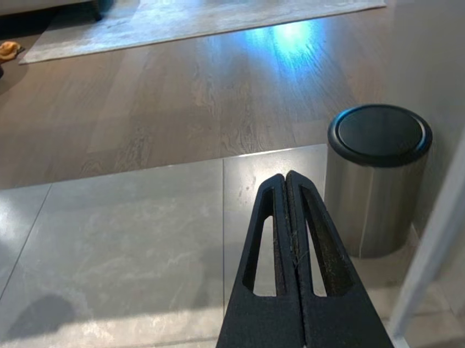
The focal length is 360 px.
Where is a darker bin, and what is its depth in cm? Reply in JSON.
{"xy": [374, 175], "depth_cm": 70.5}
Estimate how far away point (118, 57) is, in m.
1.772
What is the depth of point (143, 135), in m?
1.327
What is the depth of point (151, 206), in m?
1.088
